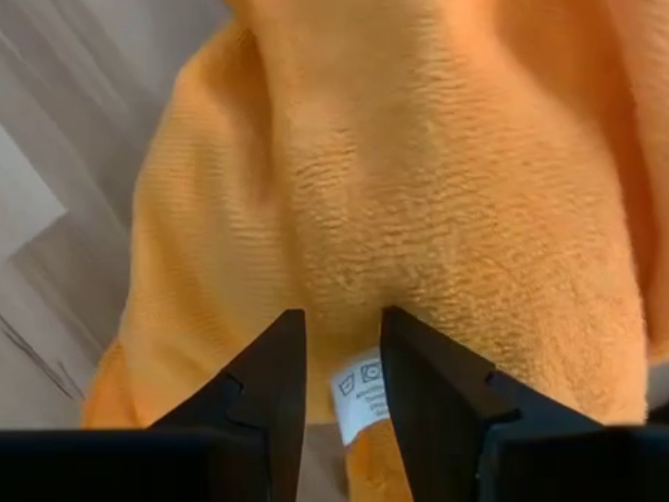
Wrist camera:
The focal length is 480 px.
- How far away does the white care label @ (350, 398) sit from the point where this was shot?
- Somewhere near 116 millimetres.
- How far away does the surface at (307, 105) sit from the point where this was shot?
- Somewhere near 121 millimetres.
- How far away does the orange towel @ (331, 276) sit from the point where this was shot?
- Somewhere near 112 millimetres.
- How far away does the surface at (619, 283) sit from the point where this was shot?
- Somewhere near 117 millimetres.
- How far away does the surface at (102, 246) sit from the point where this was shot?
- Somewhere near 183 millimetres.
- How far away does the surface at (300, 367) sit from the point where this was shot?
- Somewhere near 83 millimetres.
